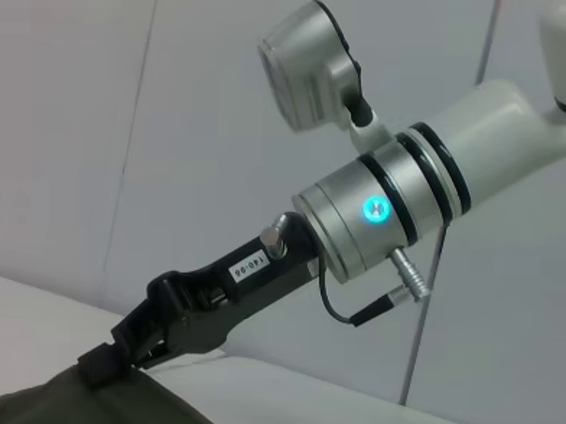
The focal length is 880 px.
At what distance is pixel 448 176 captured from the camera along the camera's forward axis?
48.3cm

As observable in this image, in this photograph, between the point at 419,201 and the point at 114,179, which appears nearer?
the point at 419,201

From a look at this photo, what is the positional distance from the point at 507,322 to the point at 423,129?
14.98 inches

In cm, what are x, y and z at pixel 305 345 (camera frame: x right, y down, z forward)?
(2.3, 14.0, 91.0)

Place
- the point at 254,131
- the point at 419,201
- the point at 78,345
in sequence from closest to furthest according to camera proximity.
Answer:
the point at 419,201 → the point at 78,345 → the point at 254,131

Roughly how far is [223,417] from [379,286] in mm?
250

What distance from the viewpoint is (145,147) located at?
3.257ft

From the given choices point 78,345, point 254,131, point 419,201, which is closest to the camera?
point 419,201

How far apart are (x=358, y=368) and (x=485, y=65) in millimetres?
322

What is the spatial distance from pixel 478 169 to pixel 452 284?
378 mm

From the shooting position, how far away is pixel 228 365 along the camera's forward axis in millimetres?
870

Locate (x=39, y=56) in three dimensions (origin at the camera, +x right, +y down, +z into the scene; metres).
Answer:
(-0.283, -0.180, 1.046)

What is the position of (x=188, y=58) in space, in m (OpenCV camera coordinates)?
(-0.103, -0.168, 0.973)

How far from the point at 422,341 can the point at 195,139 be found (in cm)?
33.0

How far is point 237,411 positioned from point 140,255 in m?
0.320

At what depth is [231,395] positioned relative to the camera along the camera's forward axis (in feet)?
2.511

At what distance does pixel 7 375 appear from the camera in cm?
68.5

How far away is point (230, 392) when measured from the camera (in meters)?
0.770

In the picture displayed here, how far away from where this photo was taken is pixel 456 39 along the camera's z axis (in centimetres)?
85.4

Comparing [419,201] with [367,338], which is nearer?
[419,201]

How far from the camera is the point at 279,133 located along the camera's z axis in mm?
928

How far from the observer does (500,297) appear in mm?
826

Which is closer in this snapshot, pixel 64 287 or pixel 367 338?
pixel 367 338
